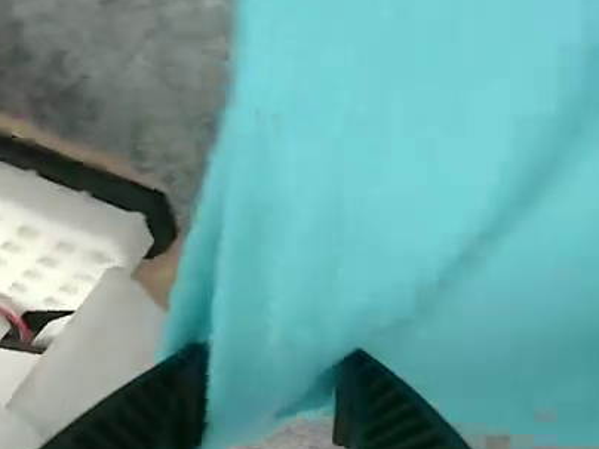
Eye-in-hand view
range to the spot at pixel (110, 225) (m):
0.179
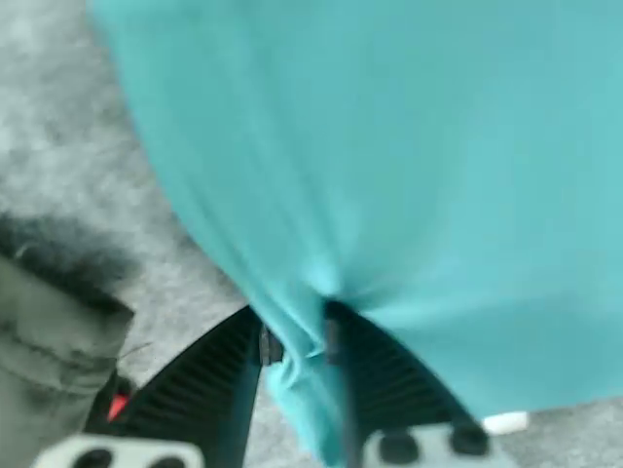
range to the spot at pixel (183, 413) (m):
0.089
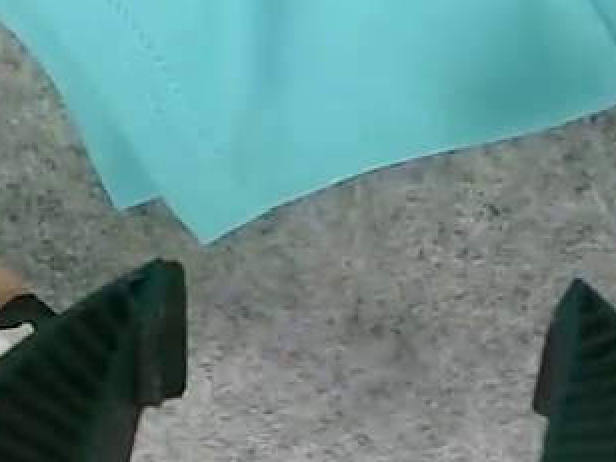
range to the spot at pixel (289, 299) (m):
0.229
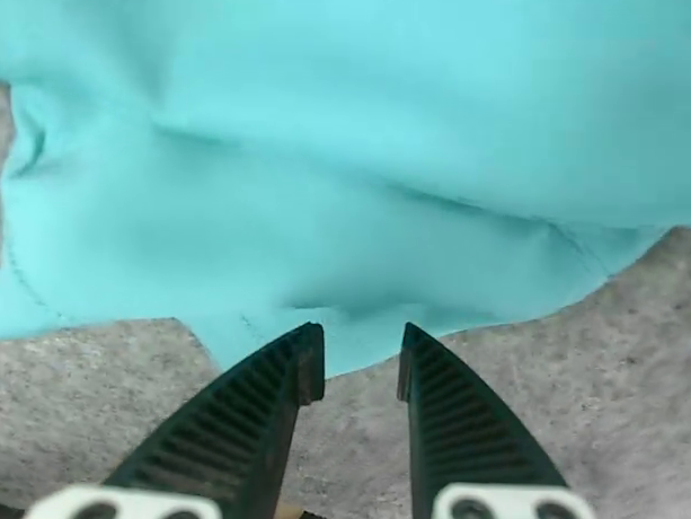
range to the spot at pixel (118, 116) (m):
0.113
